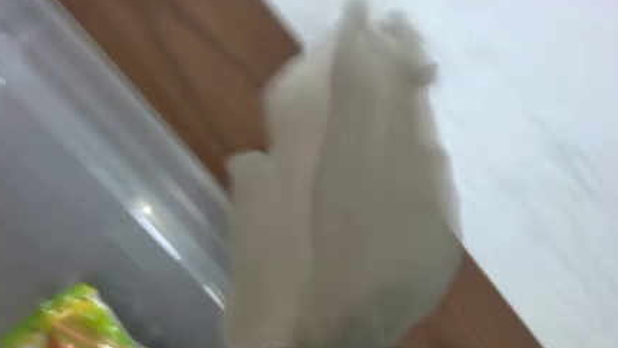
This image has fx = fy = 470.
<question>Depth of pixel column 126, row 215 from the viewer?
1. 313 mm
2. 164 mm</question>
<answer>1</answer>
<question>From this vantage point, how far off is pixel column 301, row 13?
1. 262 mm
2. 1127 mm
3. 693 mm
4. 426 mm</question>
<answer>4</answer>
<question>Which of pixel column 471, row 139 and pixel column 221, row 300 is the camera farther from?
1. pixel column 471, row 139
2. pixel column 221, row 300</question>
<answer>1</answer>
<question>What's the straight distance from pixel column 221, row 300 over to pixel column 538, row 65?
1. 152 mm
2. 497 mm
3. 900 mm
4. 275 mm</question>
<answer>4</answer>
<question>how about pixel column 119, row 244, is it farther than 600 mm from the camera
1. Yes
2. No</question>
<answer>2</answer>
